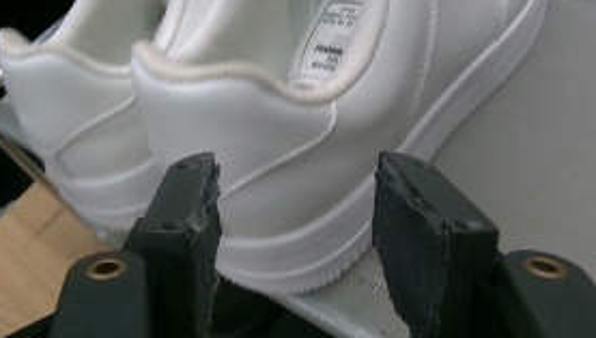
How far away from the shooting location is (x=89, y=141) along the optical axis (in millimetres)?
187

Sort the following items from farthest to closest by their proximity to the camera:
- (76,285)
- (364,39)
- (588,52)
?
(588,52) → (364,39) → (76,285)

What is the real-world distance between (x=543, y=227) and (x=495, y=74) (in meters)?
0.07

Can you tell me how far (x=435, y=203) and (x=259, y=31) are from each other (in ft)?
0.47

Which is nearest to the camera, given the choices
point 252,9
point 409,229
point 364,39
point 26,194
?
point 409,229

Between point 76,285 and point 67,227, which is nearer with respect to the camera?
point 76,285

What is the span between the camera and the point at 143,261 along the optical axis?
6.9 centimetres

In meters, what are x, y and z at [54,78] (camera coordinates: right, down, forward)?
(-0.094, -0.035, 0.173)

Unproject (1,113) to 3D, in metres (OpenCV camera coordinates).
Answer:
(-0.222, -0.042, 0.331)

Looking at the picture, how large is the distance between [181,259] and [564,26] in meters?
0.26

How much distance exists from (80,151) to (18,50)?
4.6 cm

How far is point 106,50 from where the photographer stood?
0.23 meters

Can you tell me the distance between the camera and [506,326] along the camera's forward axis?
2.71 inches

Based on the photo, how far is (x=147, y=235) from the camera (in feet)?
0.23

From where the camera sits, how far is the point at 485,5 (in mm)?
199

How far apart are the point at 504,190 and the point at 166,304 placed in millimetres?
183

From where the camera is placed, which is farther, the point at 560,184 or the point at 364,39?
the point at 560,184

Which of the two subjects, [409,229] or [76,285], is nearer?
[76,285]

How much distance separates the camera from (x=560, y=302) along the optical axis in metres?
0.07

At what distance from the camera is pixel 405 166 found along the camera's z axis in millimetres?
95

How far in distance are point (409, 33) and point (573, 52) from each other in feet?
0.42

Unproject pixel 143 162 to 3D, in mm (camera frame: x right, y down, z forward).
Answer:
(-67, -3, 196)

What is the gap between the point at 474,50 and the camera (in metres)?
0.20
